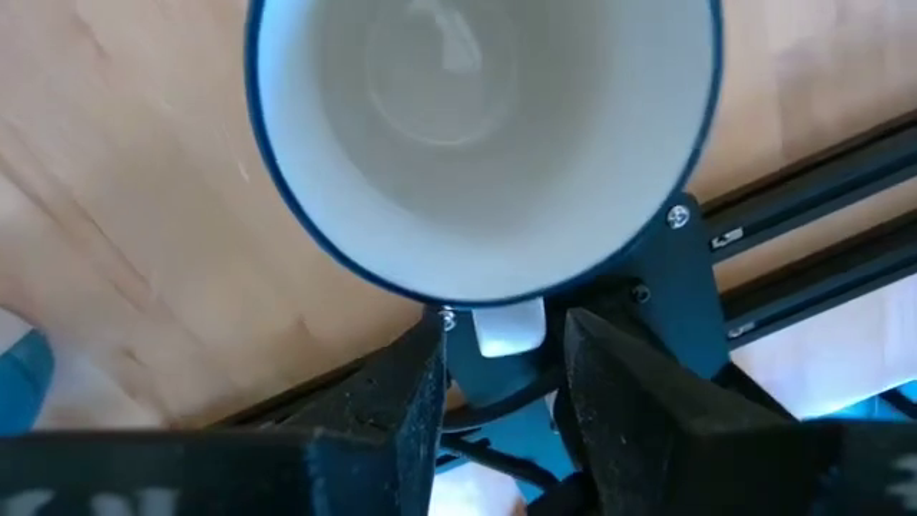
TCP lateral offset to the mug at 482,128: 2 millimetres left.
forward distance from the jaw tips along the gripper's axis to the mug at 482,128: 83 millimetres.
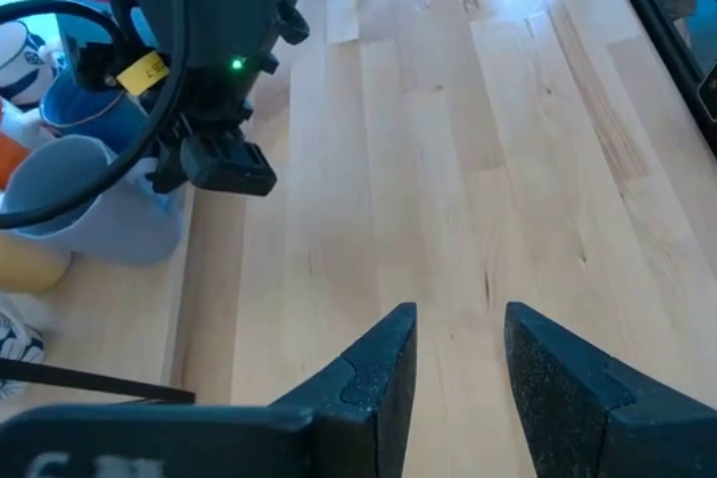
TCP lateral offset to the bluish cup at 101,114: 272 millimetres left.
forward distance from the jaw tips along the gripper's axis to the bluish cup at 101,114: 266 millimetres.
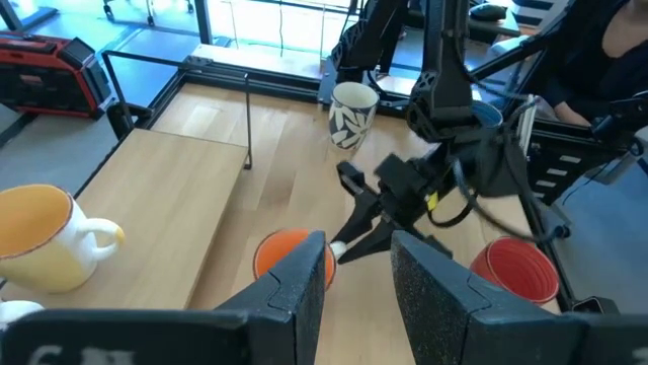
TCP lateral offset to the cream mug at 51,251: 266 millimetres left.
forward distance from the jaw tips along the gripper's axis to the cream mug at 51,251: 163 millimetres.
